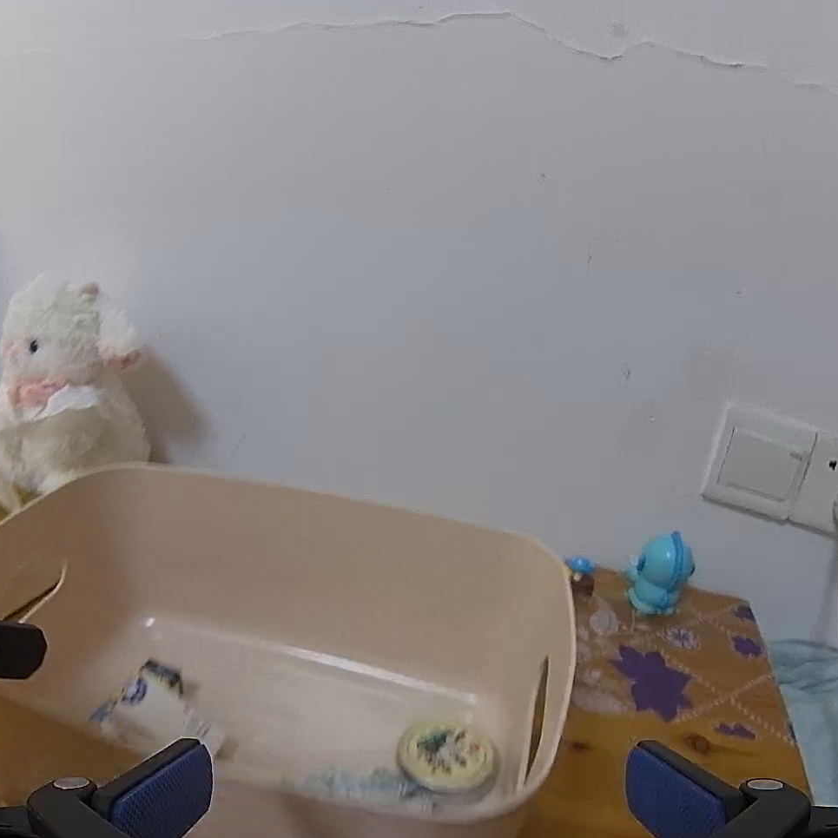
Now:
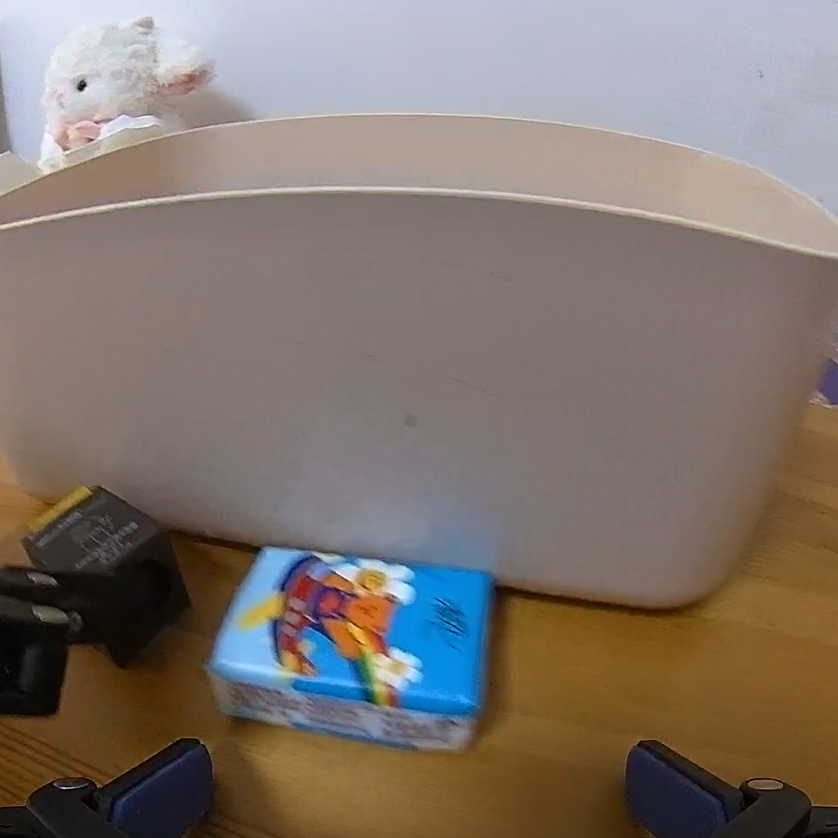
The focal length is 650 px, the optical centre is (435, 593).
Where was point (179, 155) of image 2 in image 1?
[109, 488]
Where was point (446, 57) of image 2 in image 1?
[349, 353]
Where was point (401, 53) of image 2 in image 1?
[310, 344]
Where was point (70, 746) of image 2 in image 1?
out of view
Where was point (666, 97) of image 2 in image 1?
[539, 399]
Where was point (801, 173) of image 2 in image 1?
[658, 463]
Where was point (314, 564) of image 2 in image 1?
out of view
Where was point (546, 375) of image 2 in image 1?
out of view
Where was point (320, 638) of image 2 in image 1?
out of view
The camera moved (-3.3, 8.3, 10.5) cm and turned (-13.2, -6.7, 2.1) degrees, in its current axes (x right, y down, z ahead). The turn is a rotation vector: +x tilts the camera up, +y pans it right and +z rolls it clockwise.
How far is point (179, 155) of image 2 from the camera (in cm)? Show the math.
Match in image 1: (109, 488)
Lens distortion: too large to triangulate
Depth ≈ 26.0 cm
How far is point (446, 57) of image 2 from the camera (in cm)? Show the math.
Match in image 1: (349, 353)
Lens distortion: too large to triangulate
Depth ≈ 35.9 cm
